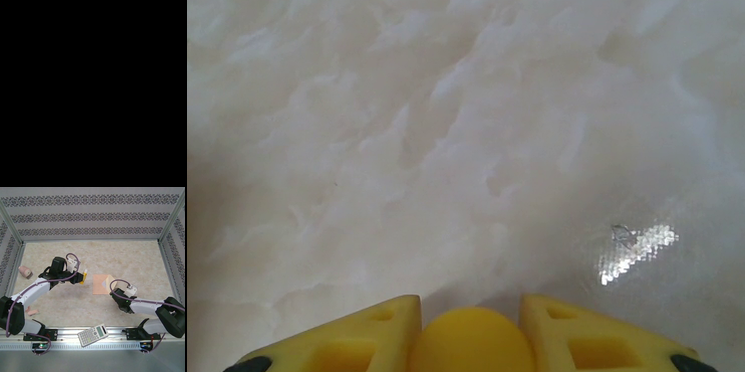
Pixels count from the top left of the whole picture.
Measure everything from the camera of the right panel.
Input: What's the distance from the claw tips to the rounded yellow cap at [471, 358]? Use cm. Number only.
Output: 1.7
